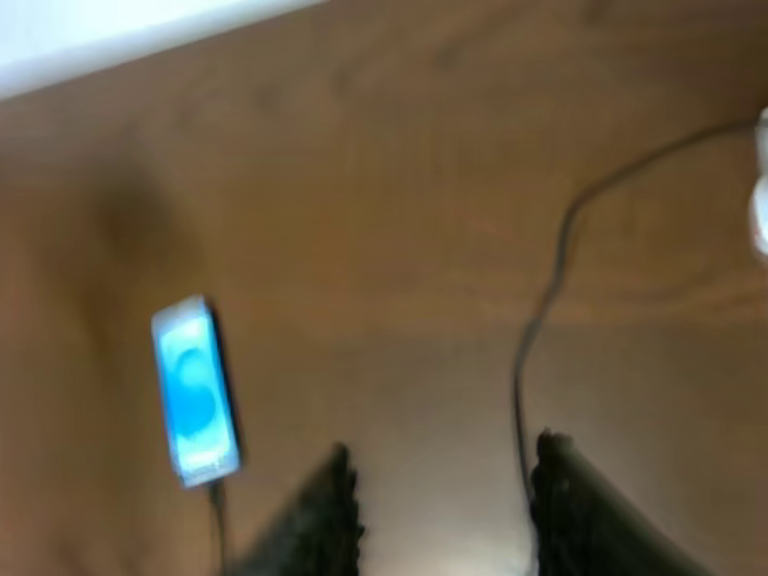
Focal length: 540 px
Guess the length of the phone.
Answer:
182 mm
